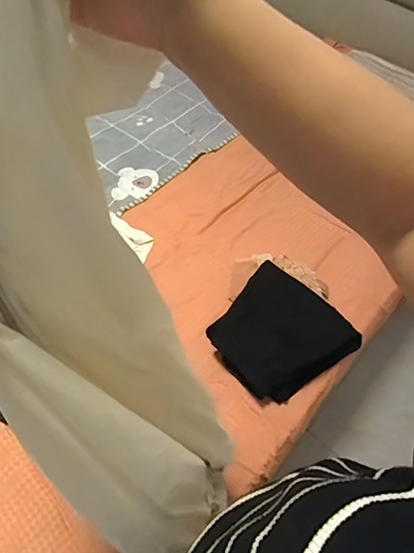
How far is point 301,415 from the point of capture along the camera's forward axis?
91.3cm

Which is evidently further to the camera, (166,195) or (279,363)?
(166,195)

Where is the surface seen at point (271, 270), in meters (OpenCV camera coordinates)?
(0.163, -0.015, 1.023)

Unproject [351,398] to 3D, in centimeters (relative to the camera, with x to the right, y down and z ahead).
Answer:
(48.7, 40.9, 137.0)

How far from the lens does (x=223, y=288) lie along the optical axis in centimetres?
111.2

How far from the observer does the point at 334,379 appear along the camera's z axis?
0.976 metres

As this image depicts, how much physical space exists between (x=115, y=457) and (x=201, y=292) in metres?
0.745

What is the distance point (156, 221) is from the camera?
1.221 m

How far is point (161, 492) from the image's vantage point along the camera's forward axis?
1.426 feet

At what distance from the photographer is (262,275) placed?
39.82 inches

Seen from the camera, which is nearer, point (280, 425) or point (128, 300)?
point (128, 300)

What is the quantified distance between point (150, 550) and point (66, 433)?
24.3 centimetres

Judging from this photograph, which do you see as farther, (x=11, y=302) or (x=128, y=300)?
(x=128, y=300)

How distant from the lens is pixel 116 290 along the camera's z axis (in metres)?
0.395

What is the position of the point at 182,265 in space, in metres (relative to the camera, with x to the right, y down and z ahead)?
(-0.066, -0.031, 1.121)

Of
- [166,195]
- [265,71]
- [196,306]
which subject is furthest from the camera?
[166,195]

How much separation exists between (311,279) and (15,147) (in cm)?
91.7

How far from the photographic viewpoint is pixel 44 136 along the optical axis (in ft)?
0.880

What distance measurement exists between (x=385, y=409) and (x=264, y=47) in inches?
53.66

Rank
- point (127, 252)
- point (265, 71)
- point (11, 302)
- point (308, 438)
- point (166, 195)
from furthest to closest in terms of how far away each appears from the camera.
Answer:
point (308, 438)
point (166, 195)
point (127, 252)
point (11, 302)
point (265, 71)

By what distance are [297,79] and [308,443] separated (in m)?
1.363

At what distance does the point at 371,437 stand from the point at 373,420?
6.1 centimetres

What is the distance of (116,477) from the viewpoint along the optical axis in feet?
1.338
